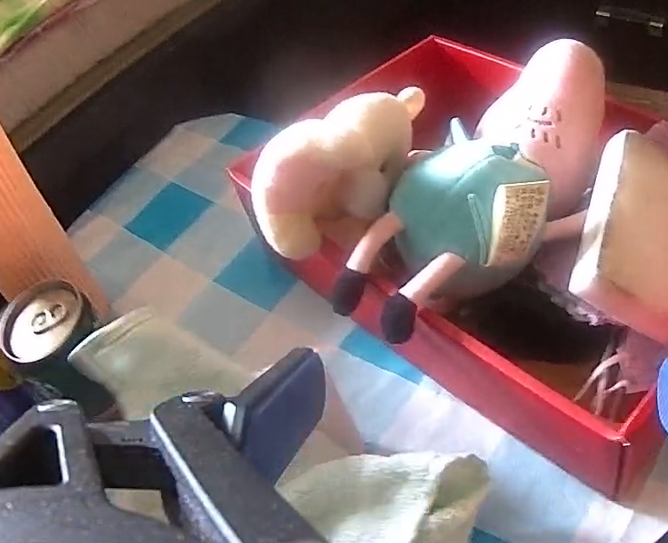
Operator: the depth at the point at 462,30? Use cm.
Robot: about 90.2 cm
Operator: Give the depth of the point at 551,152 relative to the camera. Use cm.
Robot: about 32.0 cm
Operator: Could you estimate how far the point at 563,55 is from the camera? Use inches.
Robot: about 12.8 in
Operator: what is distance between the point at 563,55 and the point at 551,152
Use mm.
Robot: about 56 mm
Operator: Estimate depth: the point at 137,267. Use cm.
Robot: about 46.8 cm
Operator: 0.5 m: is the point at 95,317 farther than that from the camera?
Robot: nope
